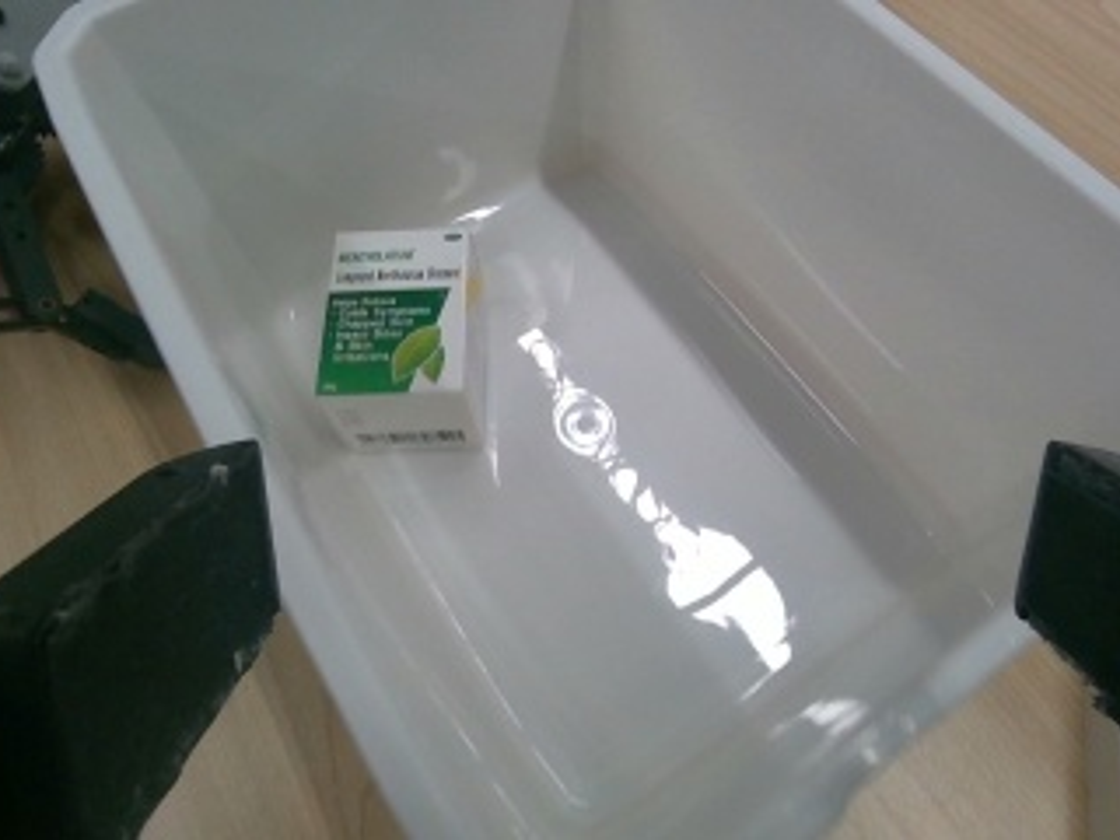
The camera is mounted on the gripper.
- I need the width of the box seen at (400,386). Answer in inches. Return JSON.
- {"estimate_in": 1.9}
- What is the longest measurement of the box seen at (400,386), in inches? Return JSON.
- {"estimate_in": 2.8}
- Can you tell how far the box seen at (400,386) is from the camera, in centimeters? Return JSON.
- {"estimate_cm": 23.4}
